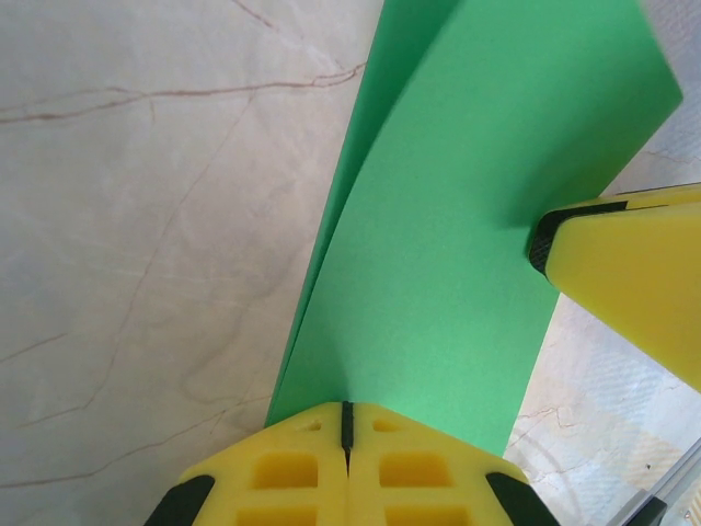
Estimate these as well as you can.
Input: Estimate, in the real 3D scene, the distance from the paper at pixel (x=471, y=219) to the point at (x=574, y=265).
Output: 24 mm
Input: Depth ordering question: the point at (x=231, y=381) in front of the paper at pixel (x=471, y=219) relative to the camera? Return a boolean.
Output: true
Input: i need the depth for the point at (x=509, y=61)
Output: 88 mm
